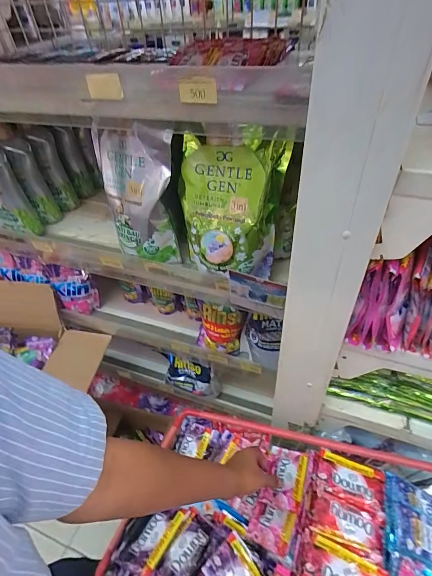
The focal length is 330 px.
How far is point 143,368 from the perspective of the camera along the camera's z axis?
111.3 cm

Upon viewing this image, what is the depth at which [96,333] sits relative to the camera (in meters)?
0.95

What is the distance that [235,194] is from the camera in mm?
507

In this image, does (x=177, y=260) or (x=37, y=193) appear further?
(x=37, y=193)

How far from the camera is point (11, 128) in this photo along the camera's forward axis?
2.213ft

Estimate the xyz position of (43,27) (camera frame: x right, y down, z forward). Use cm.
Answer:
(-45.8, -69.1, 87.1)

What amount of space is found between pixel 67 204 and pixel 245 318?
52.6 cm

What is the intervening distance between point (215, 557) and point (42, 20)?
1.24 meters

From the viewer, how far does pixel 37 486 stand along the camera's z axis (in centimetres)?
25.5

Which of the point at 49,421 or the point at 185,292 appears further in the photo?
the point at 185,292

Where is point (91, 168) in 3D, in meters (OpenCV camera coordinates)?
(-0.358, -0.343, 0.945)

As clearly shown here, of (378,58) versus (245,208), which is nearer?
(378,58)

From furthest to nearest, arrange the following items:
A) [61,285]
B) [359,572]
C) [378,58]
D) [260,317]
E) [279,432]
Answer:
1. [61,285]
2. [260,317]
3. [279,432]
4. [359,572]
5. [378,58]

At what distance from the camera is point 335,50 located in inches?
10.41

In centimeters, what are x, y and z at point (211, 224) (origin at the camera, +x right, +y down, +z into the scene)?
(-0.7, -10.4, 53.9)

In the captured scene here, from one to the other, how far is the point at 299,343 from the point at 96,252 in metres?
0.43

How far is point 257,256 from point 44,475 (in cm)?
40.4

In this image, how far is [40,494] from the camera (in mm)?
259

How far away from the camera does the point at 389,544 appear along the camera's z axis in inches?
19.56

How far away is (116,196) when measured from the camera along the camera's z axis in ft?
1.94

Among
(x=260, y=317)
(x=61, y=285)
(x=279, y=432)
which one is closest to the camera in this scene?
(x=279, y=432)

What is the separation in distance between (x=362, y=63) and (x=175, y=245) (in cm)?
42.7

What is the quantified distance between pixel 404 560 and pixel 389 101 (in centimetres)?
60.6
